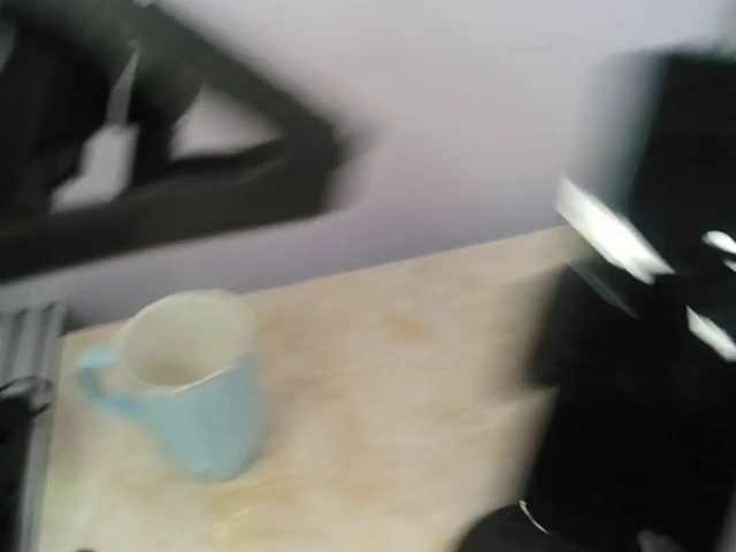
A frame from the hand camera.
Give the depth of the point at (608,334) relative to the camera. In inches, please. Use a full sentence.
As far as I can tell, the point at (608,334) is 6.0 inches from the camera.
Roughly how far is the point at (476,39) from the point at (237,416) in the actual scene, in inches? Use a full sentence.
Measured point to point, the point at (476,39) and the point at (237,416) are 14.8 inches apart.
How far are the point at (608,334) and the point at (206,311) from each other, in inches? Use a full sentence.
The distance from the point at (608,334) to the point at (206,311) is 10.6 inches.
Give me the depth of the point at (542,228). In inches, please. Use a full sentence.
Measured from the camera, the point at (542,228) is 25.8 inches away.
Along the camera's depth axis, how much farther is the point at (476,39) than the point at (175,488), in inches? Use a full sentence.
In this image, the point at (476,39) is behind the point at (175,488) by roughly 4.5 inches.
Quick check: how far is the point at (175,488) from the point at (99,53), in inches? Reply in plain English.
Straight-line distance, the point at (175,488) to the point at (99,53): 14.1 inches.
Are the camera and the point at (206,311) separated by more than 7 inches? (yes/no)
yes
Which is closer to the camera if you compare the point at (237,416) and the point at (99,53)? Use a full sentence.
Of the point at (99,53) and the point at (237,416), the one nearer the lens is the point at (99,53).
